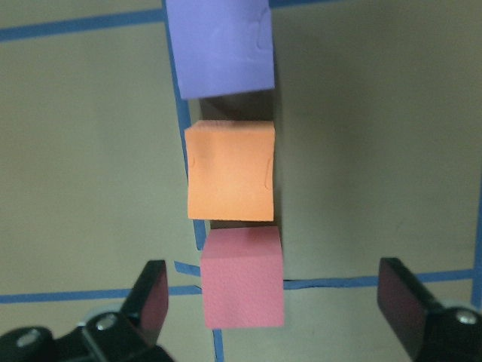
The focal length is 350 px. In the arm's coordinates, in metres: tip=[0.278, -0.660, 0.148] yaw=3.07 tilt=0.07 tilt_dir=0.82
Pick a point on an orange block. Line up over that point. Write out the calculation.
Orange block: pixel (230, 152)
Where the gripper would land: (271, 206)
Gap right in the image ~ -0.027 m
Gap up in the image ~ 0.037 m
Image right, in the arm's axes = (cos(yaw), sin(yaw)) = (cos(3.07), sin(3.07)) = (-0.997, 0.072)
Image up, in the arm's axes = (-sin(yaw), cos(yaw)) = (-0.072, -0.997)
Move = gap right * image right + gap up * image up = -0.027 * (-0.997, 0.072) + 0.037 * (-0.072, -0.997) = (0.024, -0.039) m
New position = tip + move = (0.278, -0.660) + (0.024, -0.039) = (0.302, -0.699) m
Length of the move = sqrt(0.024**2 + (-0.039)**2) = 0.046 m
Already lined up (within 0.02 m)? 0.046 >= 0.02, so no
